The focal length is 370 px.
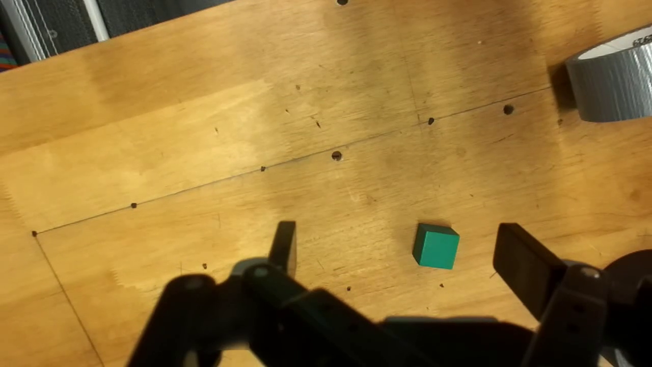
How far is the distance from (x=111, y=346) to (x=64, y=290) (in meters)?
0.074

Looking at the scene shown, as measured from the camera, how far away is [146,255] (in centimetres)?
36.4

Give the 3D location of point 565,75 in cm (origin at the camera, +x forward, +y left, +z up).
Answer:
(33.1, -21.0, 9.7)

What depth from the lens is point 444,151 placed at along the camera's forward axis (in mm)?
345

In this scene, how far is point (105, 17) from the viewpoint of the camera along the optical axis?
1077 millimetres

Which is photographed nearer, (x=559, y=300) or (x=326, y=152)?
(x=559, y=300)

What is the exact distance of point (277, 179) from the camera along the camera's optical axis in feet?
1.143

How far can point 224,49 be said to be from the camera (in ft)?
1.056

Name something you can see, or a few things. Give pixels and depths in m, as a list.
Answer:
- silver roll [617, 83]: 0.267 m

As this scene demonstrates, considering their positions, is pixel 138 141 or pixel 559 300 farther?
pixel 138 141

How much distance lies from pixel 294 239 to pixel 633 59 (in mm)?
271

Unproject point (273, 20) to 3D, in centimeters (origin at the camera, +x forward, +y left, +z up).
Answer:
(31.7, 4.6, 14.0)

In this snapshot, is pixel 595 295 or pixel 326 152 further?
pixel 326 152

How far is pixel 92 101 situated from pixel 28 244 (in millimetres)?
156

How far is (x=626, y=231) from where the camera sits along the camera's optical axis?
364mm

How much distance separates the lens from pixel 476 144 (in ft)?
1.126

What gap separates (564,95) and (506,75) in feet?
0.186

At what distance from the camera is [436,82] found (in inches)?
13.02
